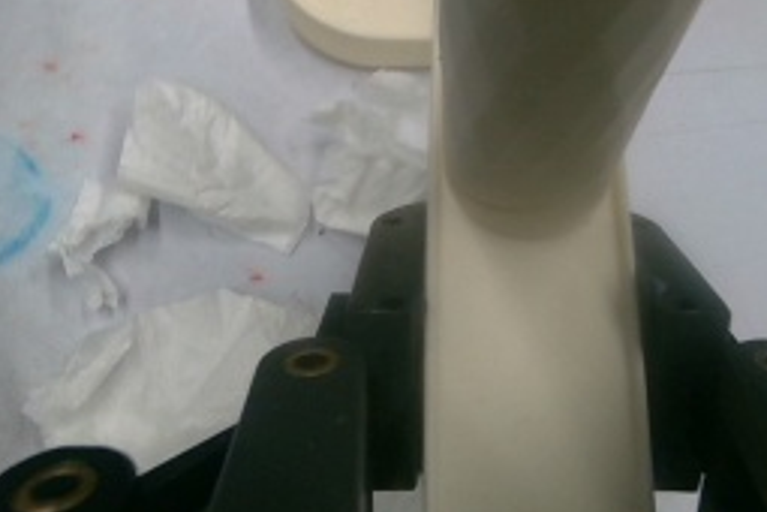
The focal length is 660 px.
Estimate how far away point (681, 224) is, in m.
0.25
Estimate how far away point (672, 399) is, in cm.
8.2
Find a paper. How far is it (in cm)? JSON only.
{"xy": [197, 164], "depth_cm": 19.7}
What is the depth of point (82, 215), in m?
0.19
